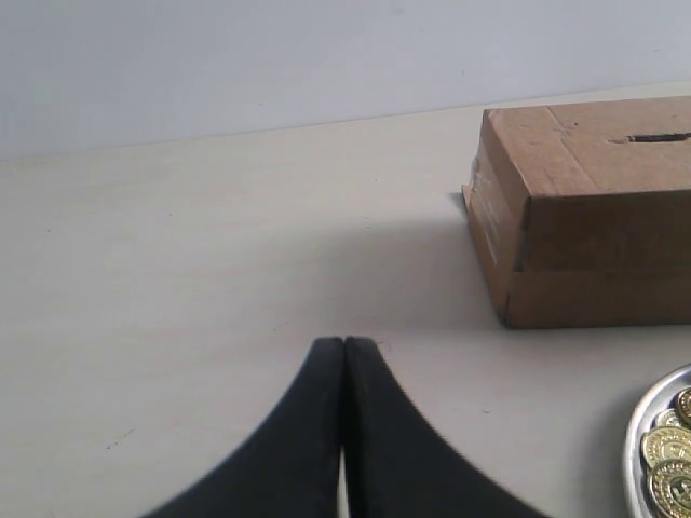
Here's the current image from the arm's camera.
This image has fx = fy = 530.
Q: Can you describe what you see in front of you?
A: I see a pale, mostly bare surface with a brown cardboard box on the right that has a dark slot in its top. Below it, at the right edge, is part of a round silver tray holding gold-coloured coins. My dark gripper is at the bottom of the view.
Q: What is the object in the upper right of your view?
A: It is a brown cardboard box.
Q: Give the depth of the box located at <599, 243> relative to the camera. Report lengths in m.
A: 0.315m.
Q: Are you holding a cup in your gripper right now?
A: No, there's no cup in it.
